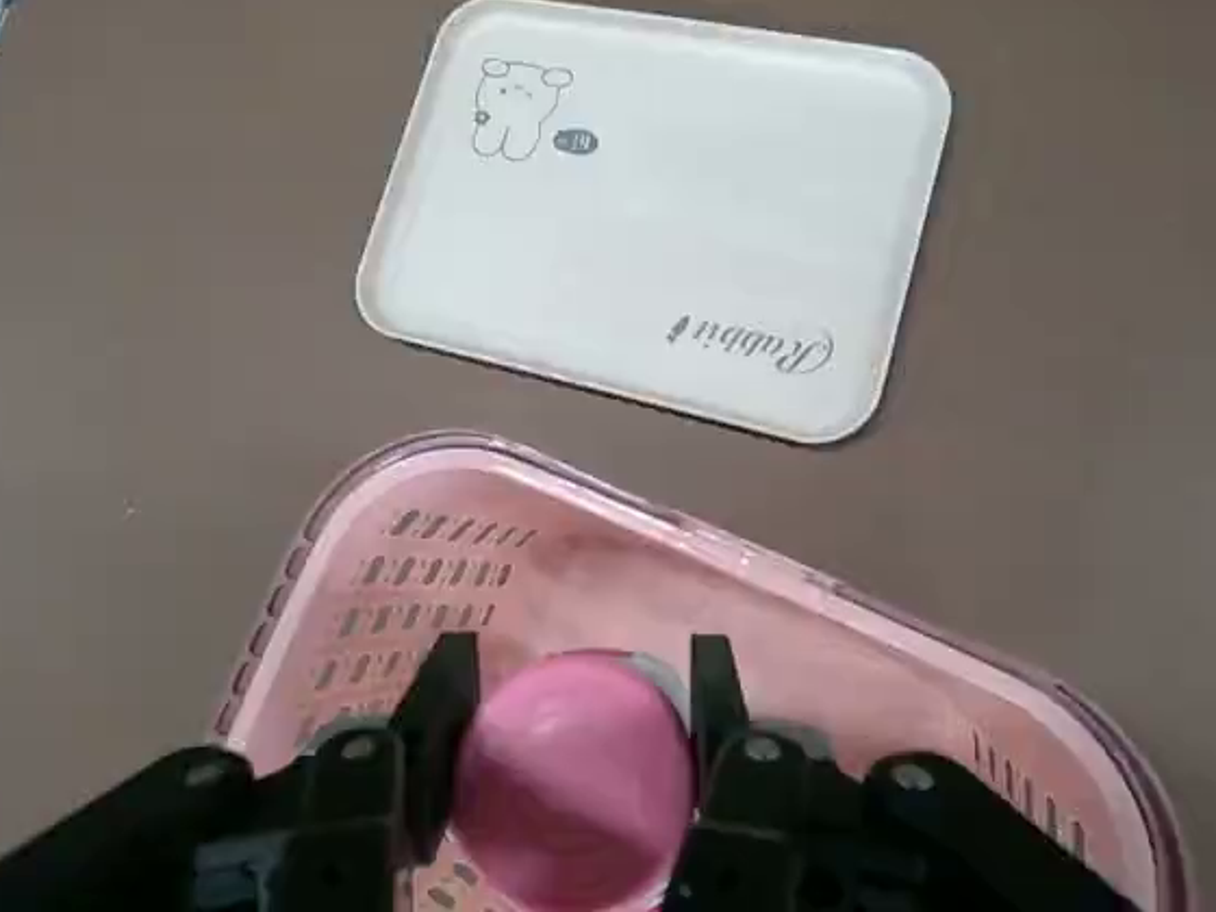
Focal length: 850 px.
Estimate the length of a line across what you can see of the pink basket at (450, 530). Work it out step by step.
Actual size ≈ 27.5 cm
Opposite edges: (274, 589), (1107, 719)
Size in pixels = √((1107 − 274)² + (719 − 589)²) = 843 px
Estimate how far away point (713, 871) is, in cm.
7.8
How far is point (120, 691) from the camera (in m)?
0.497
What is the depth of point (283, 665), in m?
0.299
